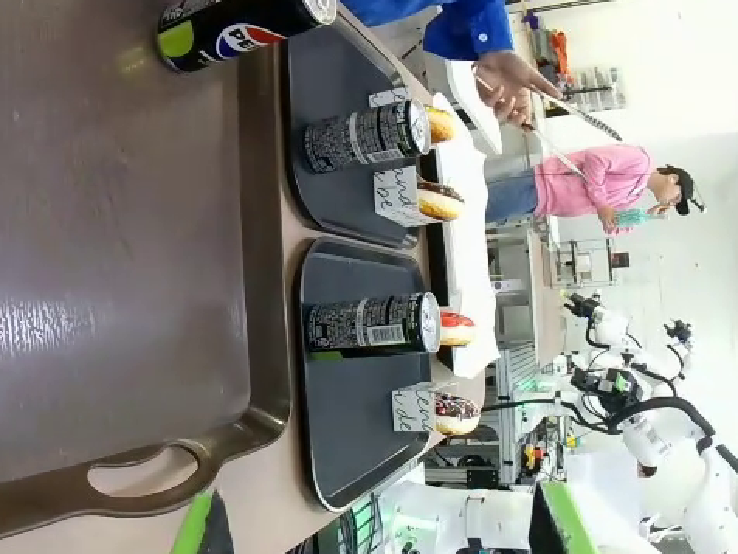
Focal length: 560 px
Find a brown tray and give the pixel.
(67, 252)
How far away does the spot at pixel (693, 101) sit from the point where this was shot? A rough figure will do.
Approx. 3856 mm
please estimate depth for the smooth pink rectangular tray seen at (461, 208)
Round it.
I can't tell, because I don't see any smooth pink rectangular tray.
